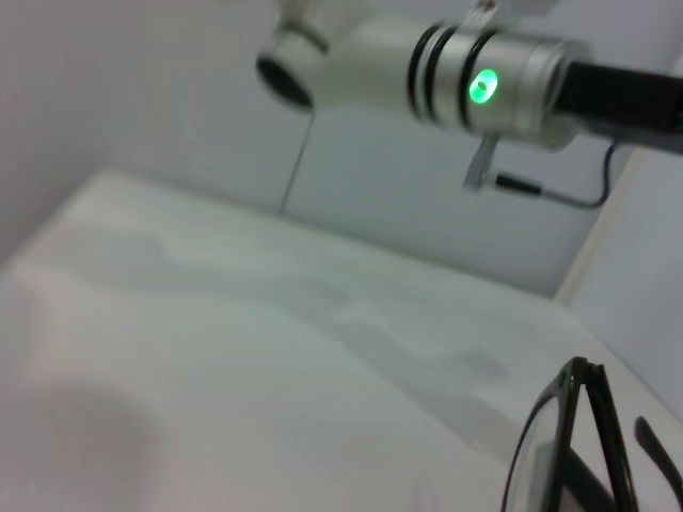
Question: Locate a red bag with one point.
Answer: I don't see any red bag in this image.

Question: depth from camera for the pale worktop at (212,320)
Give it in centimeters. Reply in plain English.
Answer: The camera is separated from the pale worktop at (212,320) by 41.6 centimetres.

